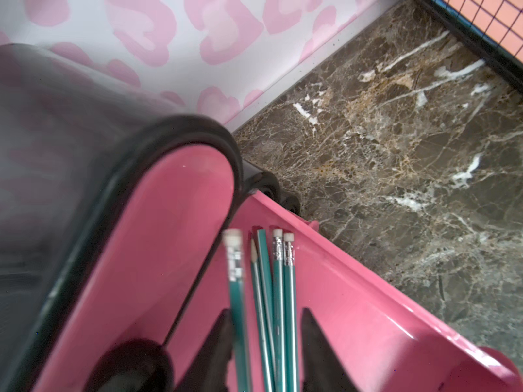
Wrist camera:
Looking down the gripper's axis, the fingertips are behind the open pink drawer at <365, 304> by 0.024 m.
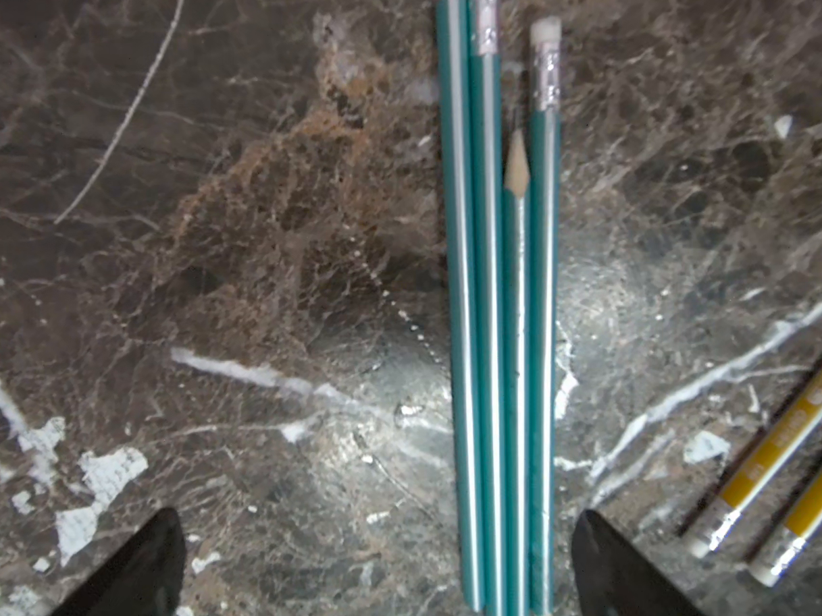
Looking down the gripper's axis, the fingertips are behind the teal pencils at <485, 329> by 0.045 m.
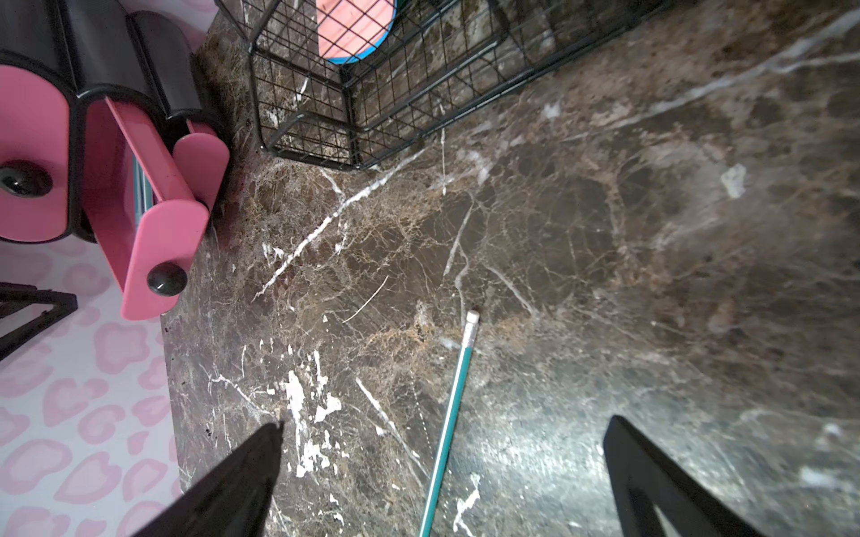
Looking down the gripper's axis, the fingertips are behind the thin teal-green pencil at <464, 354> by 0.078 m.
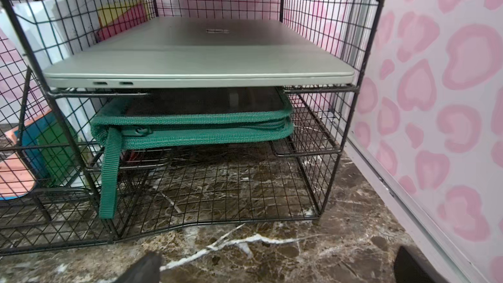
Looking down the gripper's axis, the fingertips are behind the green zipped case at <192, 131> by 0.123 m.
